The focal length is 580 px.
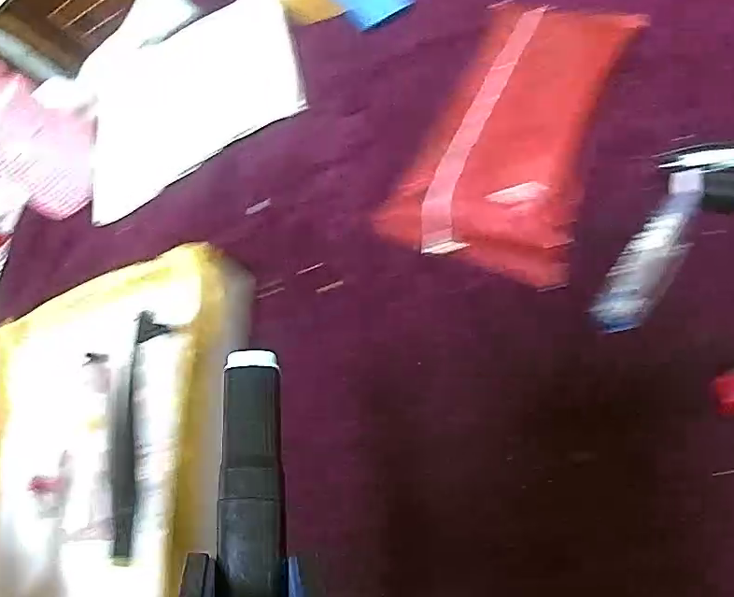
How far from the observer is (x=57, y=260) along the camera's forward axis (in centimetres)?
42.4

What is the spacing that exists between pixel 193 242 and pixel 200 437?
0.15 m

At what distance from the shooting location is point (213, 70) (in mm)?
410

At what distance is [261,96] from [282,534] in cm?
32.2

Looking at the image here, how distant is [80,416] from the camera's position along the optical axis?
29.2 cm

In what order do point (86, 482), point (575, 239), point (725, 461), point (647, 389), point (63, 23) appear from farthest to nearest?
point (63, 23) > point (86, 482) > point (575, 239) > point (647, 389) > point (725, 461)

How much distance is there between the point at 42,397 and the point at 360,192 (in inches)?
9.43

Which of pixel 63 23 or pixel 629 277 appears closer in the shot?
pixel 629 277

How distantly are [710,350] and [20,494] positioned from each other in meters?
0.38

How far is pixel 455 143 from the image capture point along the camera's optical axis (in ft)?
0.82

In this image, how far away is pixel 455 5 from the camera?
33.9 cm

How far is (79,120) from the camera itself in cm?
42.3

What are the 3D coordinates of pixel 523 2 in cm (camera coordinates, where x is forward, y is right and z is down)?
(31.4, 10.4, -18.5)

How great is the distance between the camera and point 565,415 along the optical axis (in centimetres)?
19.9

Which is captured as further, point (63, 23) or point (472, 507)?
point (63, 23)

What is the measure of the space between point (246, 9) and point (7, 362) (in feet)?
1.09

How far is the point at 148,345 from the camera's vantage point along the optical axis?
0.919ft

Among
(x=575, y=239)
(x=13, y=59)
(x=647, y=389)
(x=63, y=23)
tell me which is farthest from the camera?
(x=13, y=59)

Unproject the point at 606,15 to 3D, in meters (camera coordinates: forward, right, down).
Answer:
(0.281, 0.143, -0.166)

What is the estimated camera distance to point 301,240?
300 millimetres

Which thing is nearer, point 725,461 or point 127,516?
point 725,461

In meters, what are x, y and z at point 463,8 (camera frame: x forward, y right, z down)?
(0.334, 0.070, -0.187)

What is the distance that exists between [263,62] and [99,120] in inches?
6.68
